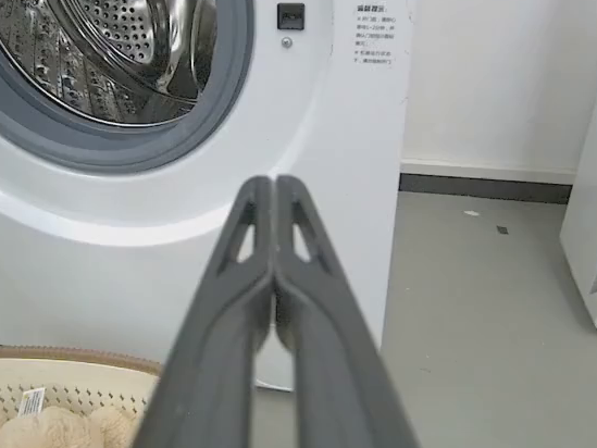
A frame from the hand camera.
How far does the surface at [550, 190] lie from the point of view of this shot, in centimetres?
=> 103.1
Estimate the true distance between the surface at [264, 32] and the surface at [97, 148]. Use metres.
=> 0.229
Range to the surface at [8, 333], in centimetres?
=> 70.5
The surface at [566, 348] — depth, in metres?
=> 0.775
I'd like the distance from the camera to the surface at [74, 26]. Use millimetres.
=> 841
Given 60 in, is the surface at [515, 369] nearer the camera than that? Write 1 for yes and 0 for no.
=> 1
